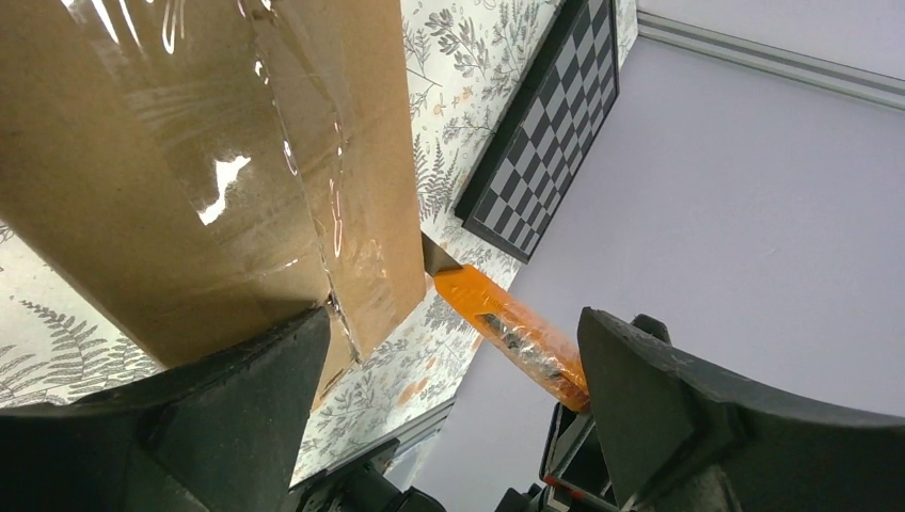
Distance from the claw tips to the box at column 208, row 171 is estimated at 3 in.
